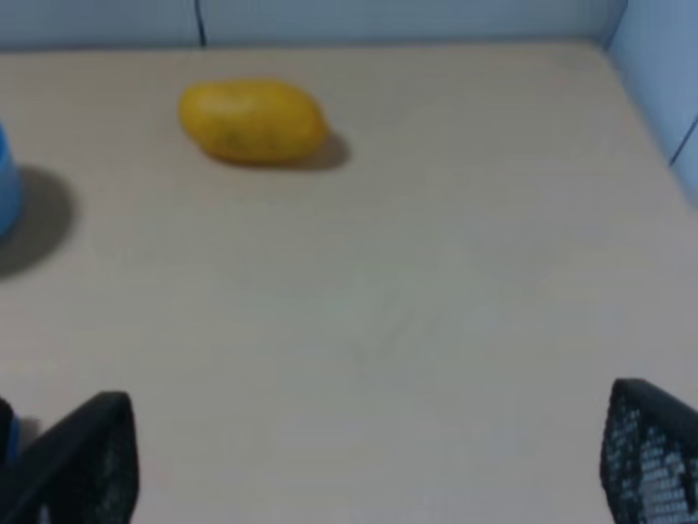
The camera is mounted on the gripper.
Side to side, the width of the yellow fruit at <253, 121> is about 2.6 inches.
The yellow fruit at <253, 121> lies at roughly 20.0 inches from the camera.
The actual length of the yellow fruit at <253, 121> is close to 4.5 inches.
